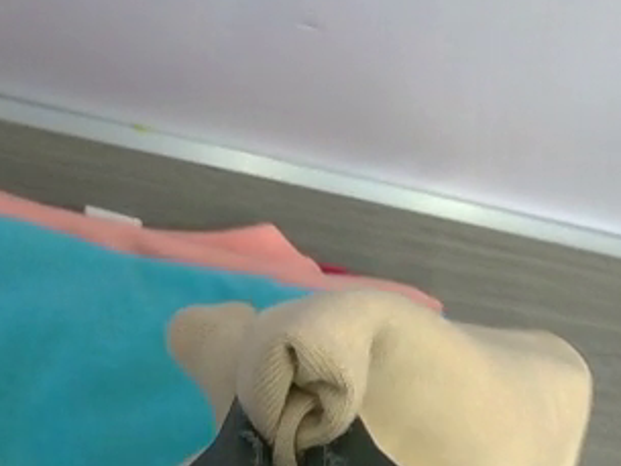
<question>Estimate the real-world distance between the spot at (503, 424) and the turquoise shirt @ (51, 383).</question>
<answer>16.5 cm</answer>
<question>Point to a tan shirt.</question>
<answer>(334, 363)</answer>
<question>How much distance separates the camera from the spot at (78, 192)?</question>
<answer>37.3 cm</answer>
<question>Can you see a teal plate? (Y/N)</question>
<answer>N</answer>
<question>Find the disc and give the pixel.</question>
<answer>Not in view</answer>
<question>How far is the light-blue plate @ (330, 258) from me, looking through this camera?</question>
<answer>Not in frame</answer>
